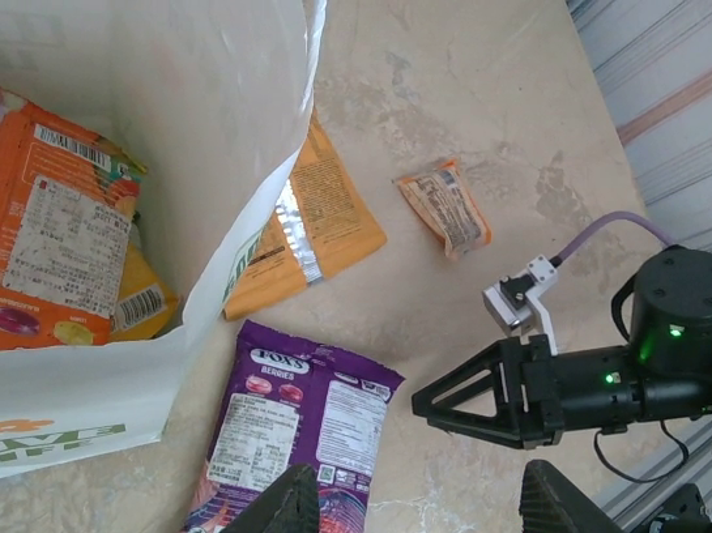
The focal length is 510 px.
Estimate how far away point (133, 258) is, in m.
0.292
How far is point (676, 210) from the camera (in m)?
0.779
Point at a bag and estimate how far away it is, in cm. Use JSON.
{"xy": [199, 85], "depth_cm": 22.7}
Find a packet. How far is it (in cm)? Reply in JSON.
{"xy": [306, 401], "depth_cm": 36.9}
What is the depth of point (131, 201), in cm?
28.4
